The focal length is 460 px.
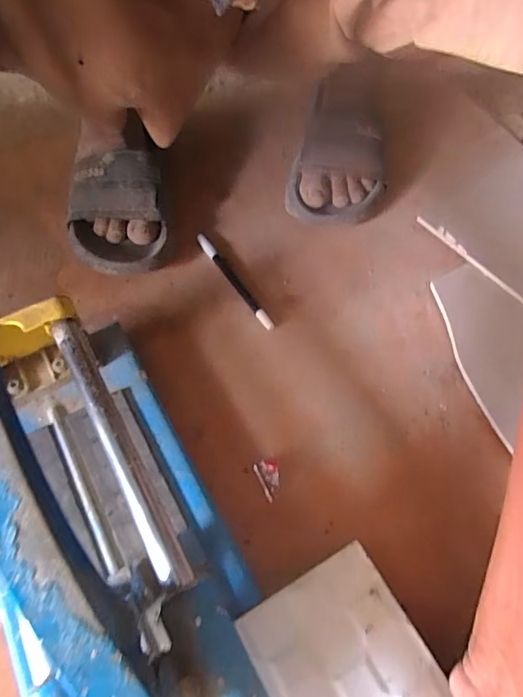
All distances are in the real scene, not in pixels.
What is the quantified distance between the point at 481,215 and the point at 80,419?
53.8 cm

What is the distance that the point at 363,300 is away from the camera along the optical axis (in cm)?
50.1

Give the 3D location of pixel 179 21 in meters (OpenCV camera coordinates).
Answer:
(-0.057, -0.228, 0.316)

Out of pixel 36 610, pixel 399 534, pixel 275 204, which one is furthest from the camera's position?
pixel 275 204

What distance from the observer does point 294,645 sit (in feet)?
1.038

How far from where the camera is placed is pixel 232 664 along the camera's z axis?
0.843 feet

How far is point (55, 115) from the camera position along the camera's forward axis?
2.004ft

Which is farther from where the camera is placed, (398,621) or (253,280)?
(253,280)

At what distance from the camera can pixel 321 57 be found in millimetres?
354

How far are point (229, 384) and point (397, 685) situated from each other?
0.259 meters

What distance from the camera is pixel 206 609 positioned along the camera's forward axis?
0.269 m

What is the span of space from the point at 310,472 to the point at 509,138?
0.535 metres

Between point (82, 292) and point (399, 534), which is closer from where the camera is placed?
point (399, 534)

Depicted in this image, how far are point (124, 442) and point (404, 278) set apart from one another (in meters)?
0.351

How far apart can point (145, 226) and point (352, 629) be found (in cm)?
41.5

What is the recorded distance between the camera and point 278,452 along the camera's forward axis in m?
0.412

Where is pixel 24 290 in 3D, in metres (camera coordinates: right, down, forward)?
(-0.252, -0.062, 0.485)

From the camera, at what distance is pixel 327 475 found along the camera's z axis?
0.409 m

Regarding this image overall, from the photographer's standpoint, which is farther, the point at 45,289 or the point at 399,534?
the point at 45,289

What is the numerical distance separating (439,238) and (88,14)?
0.416 m

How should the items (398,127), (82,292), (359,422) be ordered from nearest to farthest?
(359,422) < (82,292) < (398,127)

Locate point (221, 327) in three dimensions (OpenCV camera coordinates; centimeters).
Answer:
(-4.2, -2.2, 47.8)

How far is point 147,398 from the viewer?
16.18 inches
